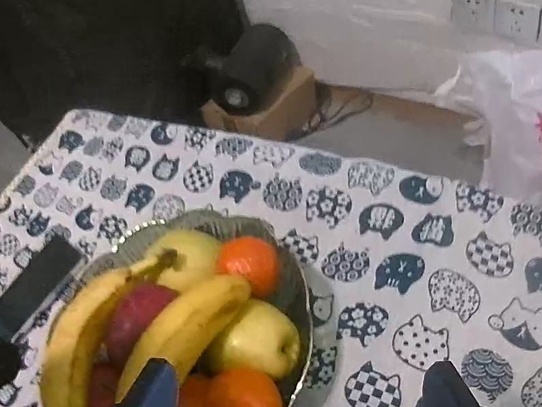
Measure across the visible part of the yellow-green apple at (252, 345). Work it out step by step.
Actual size ≈ 4.8 cm
Opposite edges: (231, 325), (285, 376)
Apparent size = √((285 − 231)² + (376 − 325)²) = 74 px
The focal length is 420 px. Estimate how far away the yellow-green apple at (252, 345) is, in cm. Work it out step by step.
Depth = focal length × actual size ÷ apparent size = 420 × 4.8 ÷ 74 = 27.2 cm
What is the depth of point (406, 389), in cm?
26.8
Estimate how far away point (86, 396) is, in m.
0.24
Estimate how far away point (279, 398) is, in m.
0.24
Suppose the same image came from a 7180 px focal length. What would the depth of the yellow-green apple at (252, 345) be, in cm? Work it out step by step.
Depth = focal length × actual size ÷ apparent size = 7180 × 4.8 ÷ 74 = 465.7 cm
